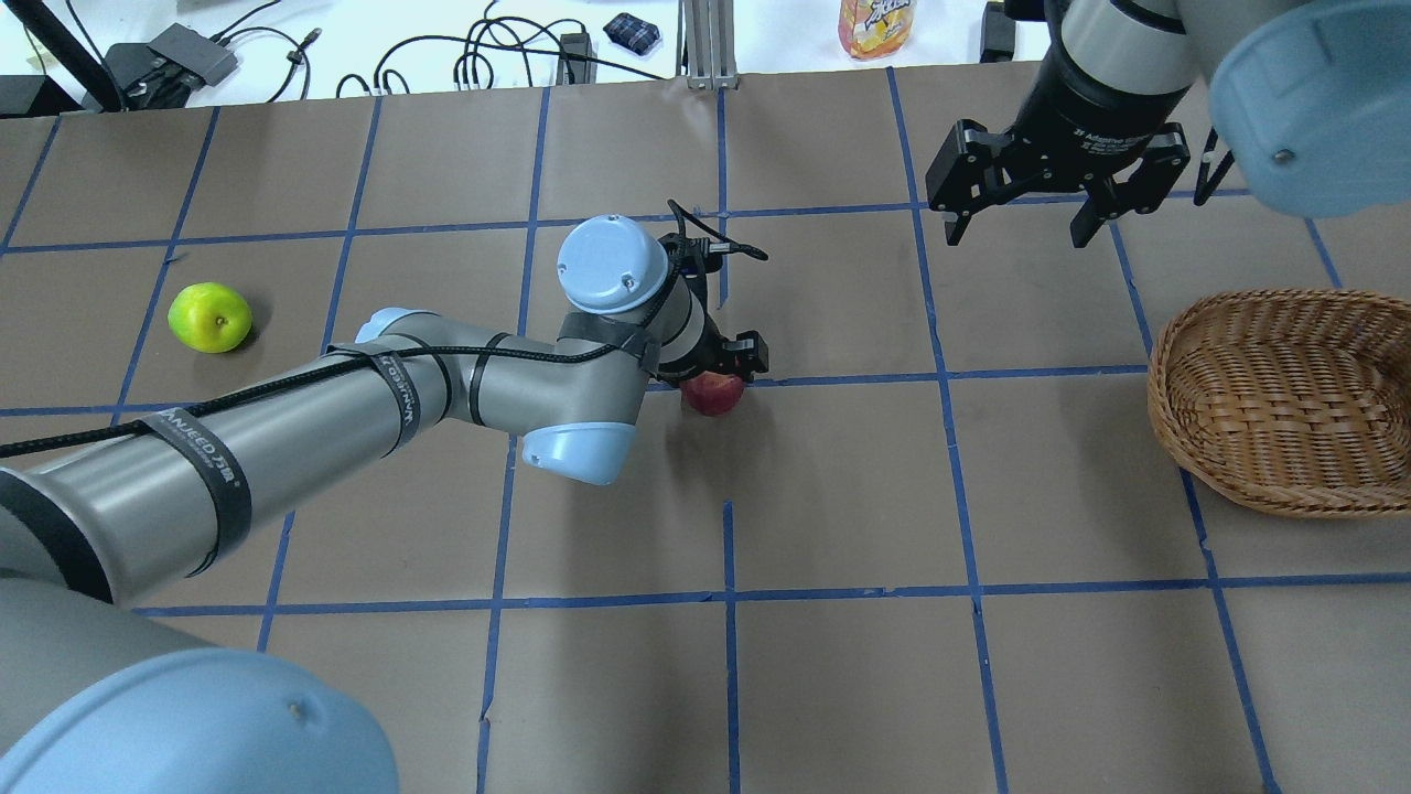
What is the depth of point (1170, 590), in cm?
76.8
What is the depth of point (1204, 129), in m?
0.994
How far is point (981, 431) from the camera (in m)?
0.843
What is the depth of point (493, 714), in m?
0.748
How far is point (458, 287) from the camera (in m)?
0.958
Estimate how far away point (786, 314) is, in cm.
91.6
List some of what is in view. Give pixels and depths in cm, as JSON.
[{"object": "yellow juice bottle", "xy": [868, 30], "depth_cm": 113.6}, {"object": "dark blue small pouch", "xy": [634, 34], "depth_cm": 120.3}, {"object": "black monitor stand", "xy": [20, 96], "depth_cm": 117.6}, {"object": "aluminium frame post", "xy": [706, 52], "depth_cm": 100.8}]
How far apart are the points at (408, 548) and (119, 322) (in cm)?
51.4
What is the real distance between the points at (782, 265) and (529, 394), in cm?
47.4
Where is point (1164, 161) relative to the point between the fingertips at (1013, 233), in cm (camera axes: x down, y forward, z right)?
-2.4, -9.3, 5.5
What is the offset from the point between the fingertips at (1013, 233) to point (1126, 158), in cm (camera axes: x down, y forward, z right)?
-1.5, -12.8, 1.3
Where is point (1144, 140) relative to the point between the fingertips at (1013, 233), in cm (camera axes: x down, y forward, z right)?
-2.2, -13.7, 1.8
